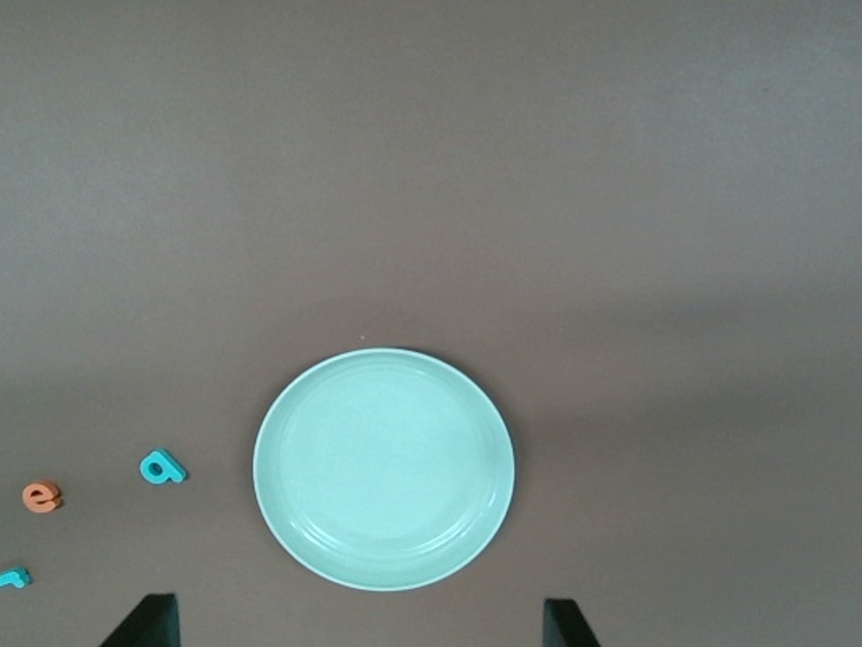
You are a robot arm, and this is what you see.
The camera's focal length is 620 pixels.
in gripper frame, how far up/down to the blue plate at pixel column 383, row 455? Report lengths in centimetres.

3.2 cm down

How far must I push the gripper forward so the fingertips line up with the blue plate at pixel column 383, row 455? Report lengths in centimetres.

32.5 cm

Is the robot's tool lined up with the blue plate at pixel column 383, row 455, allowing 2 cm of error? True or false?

False

